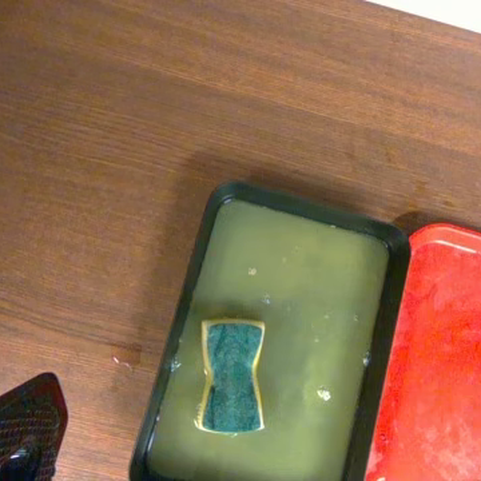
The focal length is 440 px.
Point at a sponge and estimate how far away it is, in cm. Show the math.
Pixel: (231, 336)
Edge pixels: (230, 319), (230, 432)
Size in the image = 432 - 319 = 113 px
True size ≈ 9.2 cm
Distance from the camera = focal length * true size / size in the image = 440 * 9.2 / 113 = 35.8 cm
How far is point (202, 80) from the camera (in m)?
0.44
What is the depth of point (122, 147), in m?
0.42
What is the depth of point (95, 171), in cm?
41.1
